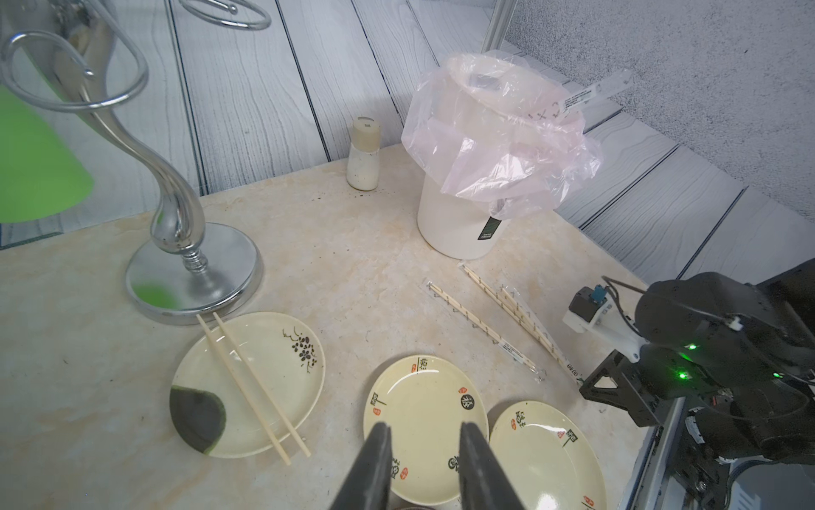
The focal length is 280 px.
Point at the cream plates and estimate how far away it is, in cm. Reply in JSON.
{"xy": [422, 398], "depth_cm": 36.0}
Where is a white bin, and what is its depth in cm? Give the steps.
Pixel: (454, 220)
Endpoints: (418, 207), (495, 243)
Size in pixels = sqrt((495 - 418)^2 + (243 - 207)^2) = 85 px
Physical size: about 14.4 cm
Depth = focal length * physical size / size in pixels = 280 * 14.4 / 85 = 47.4 cm
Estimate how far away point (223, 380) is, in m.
0.318
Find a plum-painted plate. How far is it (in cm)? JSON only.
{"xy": [282, 353], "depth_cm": 34.8}
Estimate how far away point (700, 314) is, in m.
0.217
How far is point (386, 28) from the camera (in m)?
0.510
